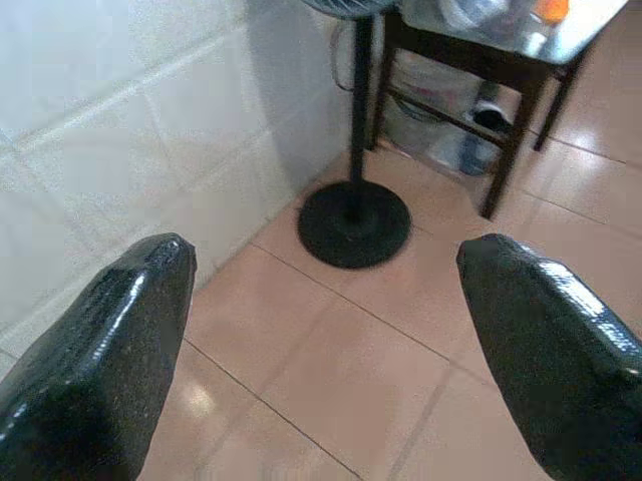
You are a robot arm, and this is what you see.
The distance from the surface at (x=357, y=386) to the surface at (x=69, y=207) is 23in.
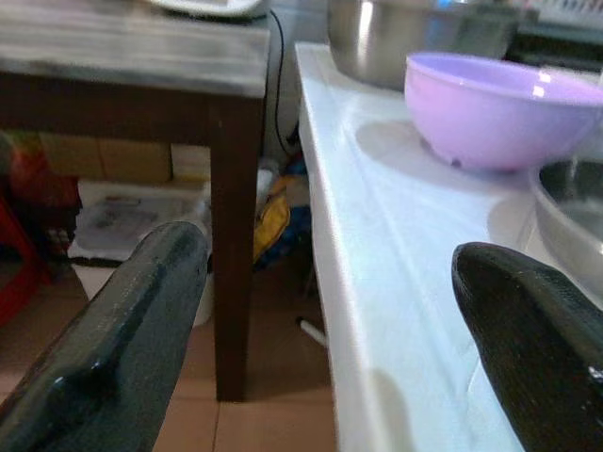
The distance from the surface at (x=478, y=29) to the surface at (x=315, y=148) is 10in.
